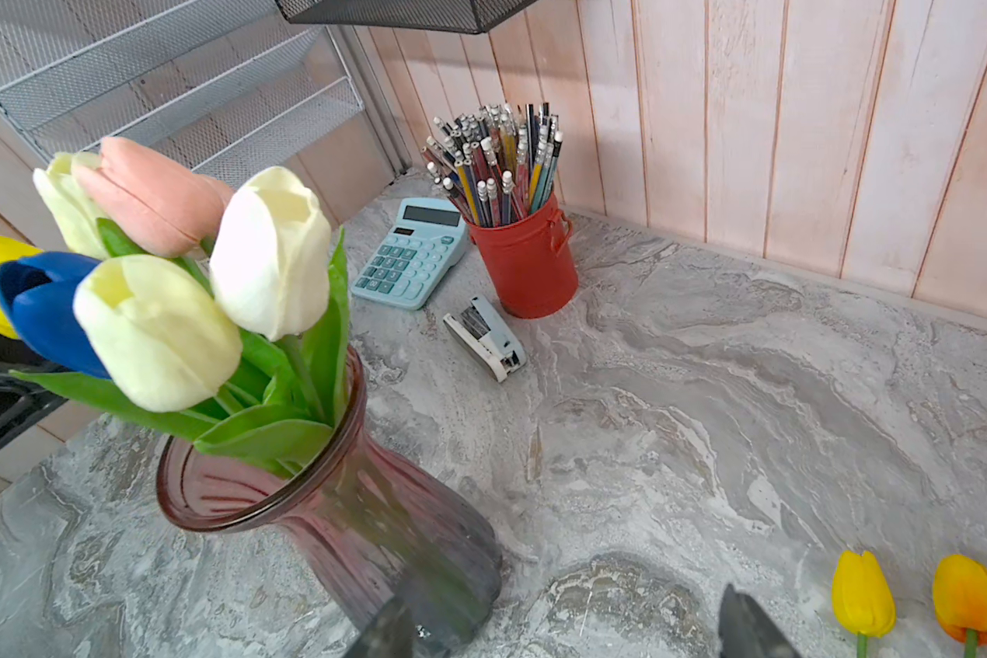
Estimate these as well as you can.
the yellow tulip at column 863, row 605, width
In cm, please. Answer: about 3.3 cm
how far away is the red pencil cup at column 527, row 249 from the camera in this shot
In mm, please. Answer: about 504 mm
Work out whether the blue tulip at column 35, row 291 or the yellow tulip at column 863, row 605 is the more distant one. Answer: the yellow tulip
